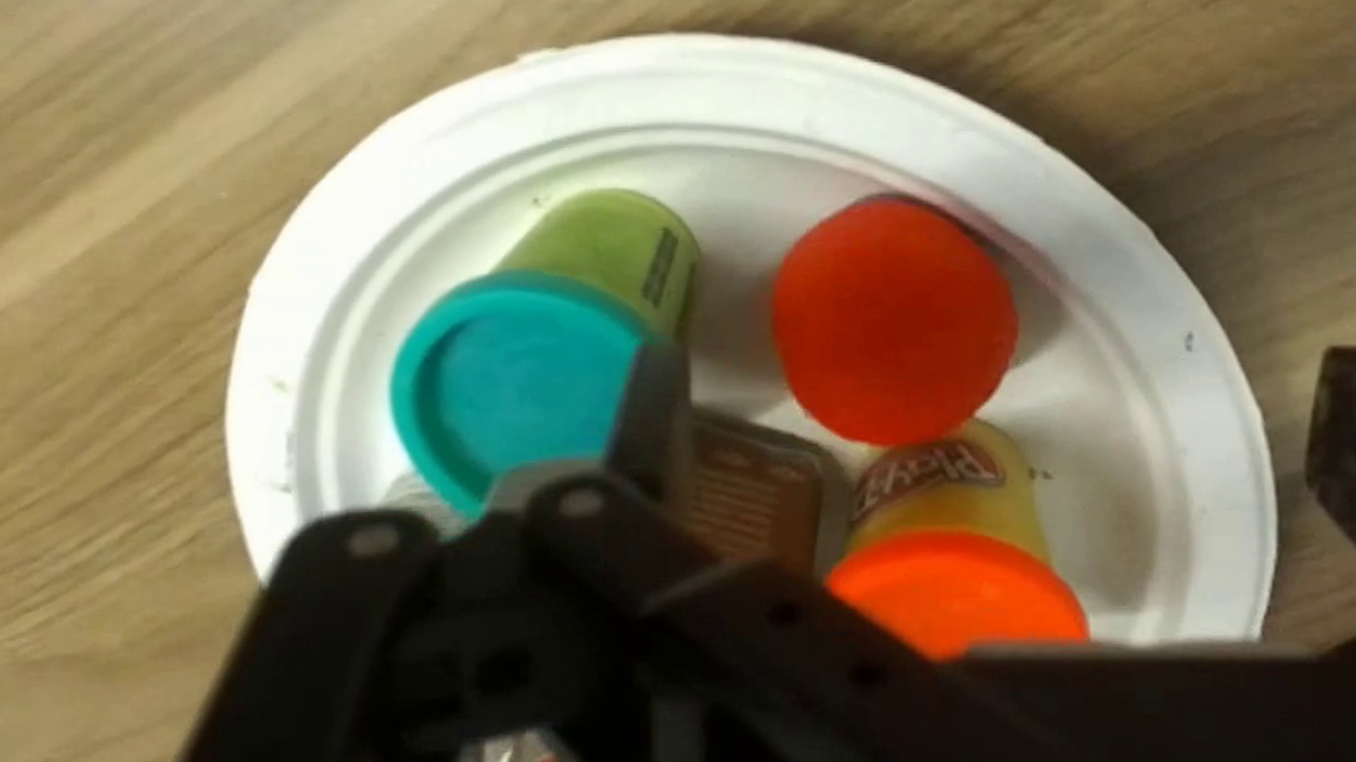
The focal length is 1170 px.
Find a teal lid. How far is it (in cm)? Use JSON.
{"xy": [515, 355], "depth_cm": 19.3}
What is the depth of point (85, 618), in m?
0.303
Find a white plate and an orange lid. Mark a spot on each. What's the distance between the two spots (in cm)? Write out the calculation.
White plate: at (755, 128), depth ~ 20.7 cm
Orange lid: at (897, 326), depth ~ 20.2 cm
Gap in the image plane ~ 4.3 cm
Depth gap = 20.7 - 20.2 = 0.5 cm
Distance = sqrt(gap in the image plane**2 + depth gap**2) = sqrt(4.3**2 + 0.5**2) = 4.3 cm
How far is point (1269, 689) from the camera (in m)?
0.092
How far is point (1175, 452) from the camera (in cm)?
22.3
